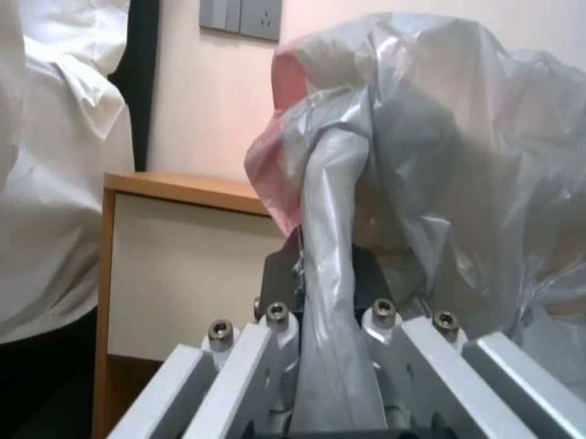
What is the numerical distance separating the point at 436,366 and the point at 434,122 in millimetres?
84

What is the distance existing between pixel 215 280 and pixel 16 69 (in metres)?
0.224

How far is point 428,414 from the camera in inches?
3.08

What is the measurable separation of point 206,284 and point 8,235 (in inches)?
7.55

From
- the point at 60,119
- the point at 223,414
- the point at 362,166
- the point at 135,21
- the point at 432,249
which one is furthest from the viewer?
the point at 135,21

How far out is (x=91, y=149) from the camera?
1.343ft

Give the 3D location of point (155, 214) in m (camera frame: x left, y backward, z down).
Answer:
(0.162, -0.341, -0.008)

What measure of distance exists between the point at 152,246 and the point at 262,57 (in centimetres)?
43.0

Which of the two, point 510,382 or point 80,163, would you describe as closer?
point 510,382

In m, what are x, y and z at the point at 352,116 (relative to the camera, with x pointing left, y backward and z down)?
(-0.024, -0.123, -0.034)

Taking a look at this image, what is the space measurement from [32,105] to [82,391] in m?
0.348

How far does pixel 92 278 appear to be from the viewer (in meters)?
0.424

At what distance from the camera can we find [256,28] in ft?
2.079

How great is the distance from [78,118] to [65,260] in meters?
0.142

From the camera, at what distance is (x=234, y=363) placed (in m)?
0.079

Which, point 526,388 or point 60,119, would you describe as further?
point 60,119

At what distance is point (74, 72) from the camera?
38.4 centimetres

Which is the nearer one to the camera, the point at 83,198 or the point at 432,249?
the point at 432,249

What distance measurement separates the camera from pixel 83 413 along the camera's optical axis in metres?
0.475

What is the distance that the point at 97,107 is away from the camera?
0.402m

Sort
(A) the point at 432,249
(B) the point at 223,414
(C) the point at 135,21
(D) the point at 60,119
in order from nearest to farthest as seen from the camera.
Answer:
(B) the point at 223,414, (A) the point at 432,249, (D) the point at 60,119, (C) the point at 135,21

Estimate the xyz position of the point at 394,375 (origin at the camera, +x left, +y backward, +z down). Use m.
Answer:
(-0.031, -0.092, 0.036)

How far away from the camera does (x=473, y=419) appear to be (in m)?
0.063
